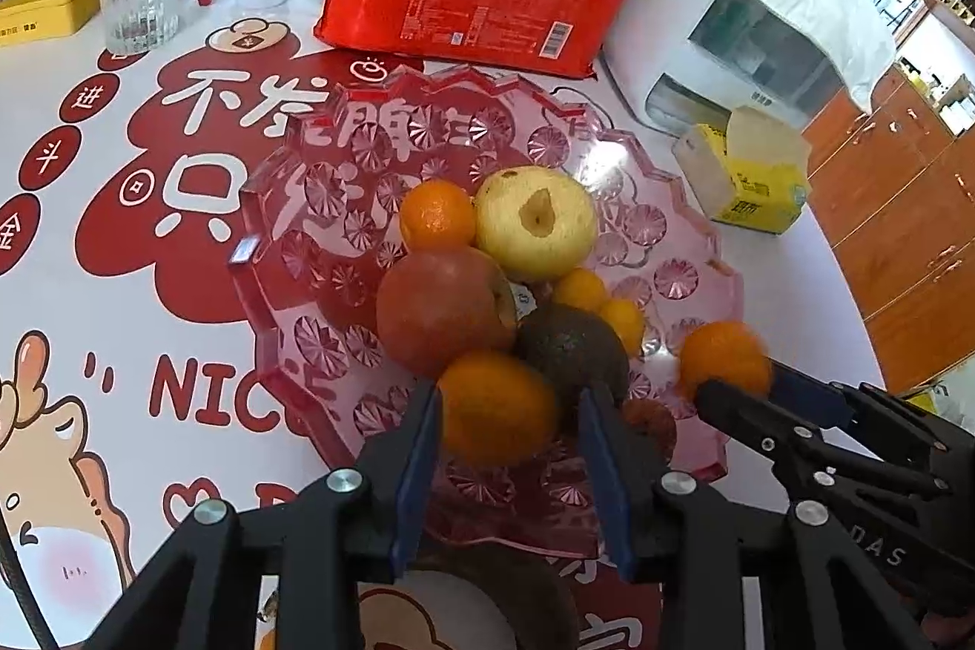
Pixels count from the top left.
| the tangerine near [437, 217] depth estimate | 228 mm |
| the red apple near [441, 313] vs the yellow tissue box near [745, 179] nearer | the red apple |
| deeper object, the white appliance near [745, 24] vs the orange near [497, 409] | the white appliance |
| the yellow pear near [537, 224] span across | 67 mm |
| distance camera to the dark avocado near [574, 343] | 198 mm |
